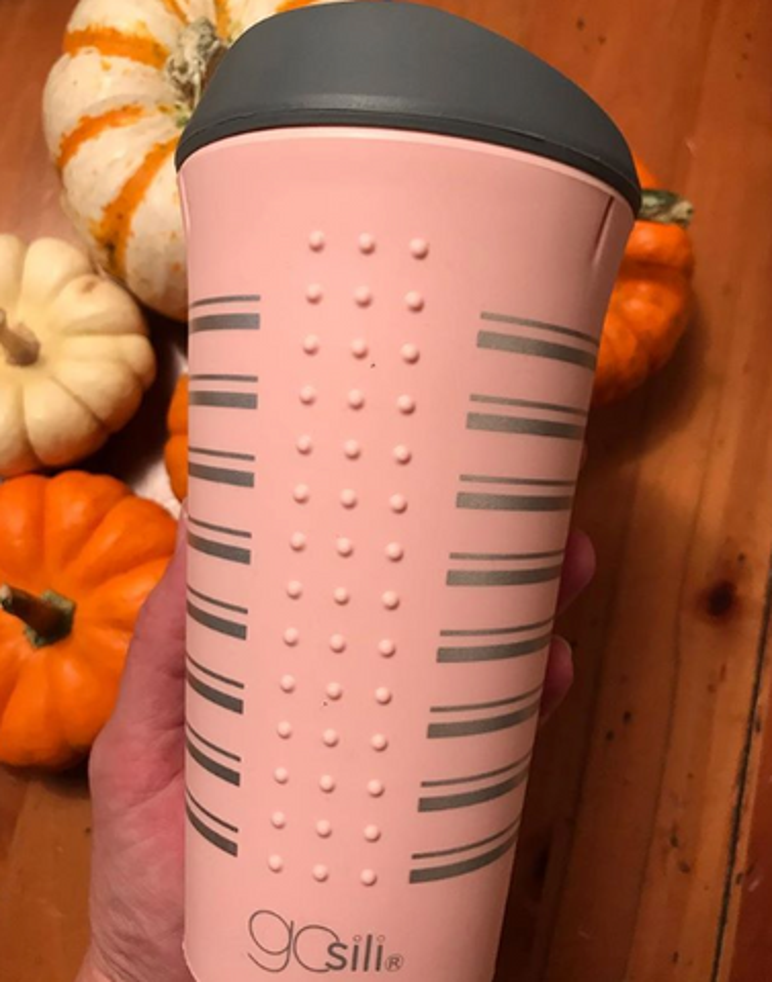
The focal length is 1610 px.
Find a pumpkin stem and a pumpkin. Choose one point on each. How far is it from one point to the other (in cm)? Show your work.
Pumpkin stem: pixel (193, 64), depth ≈ 42.6 cm
Pumpkin: pixel (648, 295), depth ≈ 43.8 cm
Difference across the image ≈ 13.6 cm
Depth difference = 43.8 - 42.6 = 1.2 cm
Total distance = √(difference across the image² + depth difference²) = √(13.6² + 1.2²) = 13.7 cm
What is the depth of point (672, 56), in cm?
46.5
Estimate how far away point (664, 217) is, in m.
0.43
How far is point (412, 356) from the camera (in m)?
0.28
